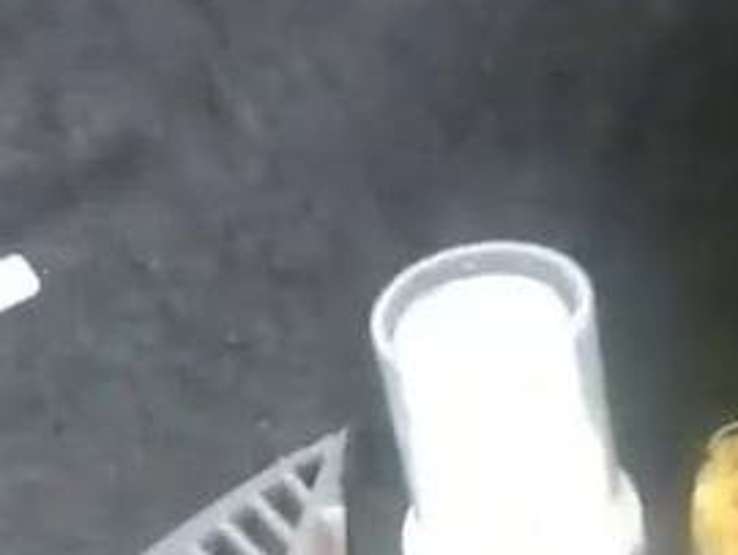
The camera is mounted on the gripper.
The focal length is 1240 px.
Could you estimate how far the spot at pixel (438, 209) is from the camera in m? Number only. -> 0.106
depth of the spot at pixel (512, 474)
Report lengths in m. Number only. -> 0.108
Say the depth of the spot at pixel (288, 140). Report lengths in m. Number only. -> 0.104
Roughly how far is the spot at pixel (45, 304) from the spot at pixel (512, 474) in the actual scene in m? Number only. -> 0.046
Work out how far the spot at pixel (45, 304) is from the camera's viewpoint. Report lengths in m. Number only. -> 0.118
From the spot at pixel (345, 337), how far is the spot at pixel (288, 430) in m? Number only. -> 0.014
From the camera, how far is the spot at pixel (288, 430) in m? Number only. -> 0.124
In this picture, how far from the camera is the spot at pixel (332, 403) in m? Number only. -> 0.122
